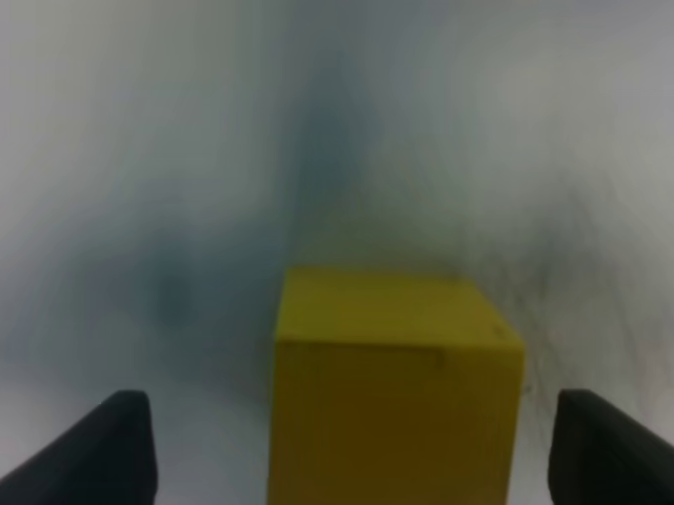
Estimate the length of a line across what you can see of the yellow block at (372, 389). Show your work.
Physical span ≈ 4.3 cm
Edge pixels: (274, 385), (518, 397)
Span in the image = √((518 − 274)² + (397 − 385)²) = 244 px
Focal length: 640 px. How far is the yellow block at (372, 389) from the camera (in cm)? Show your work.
Depth = focal length × physical span / span in the image = 640 × 4.3 / 244 = 11.3 cm
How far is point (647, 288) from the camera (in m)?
0.161
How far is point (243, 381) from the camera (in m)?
0.166
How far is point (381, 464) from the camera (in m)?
0.116
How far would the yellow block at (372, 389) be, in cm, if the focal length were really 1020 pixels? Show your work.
Depth = focal length × physical span / span in the image = 1020 × 4.3 / 244 = 18.0 cm
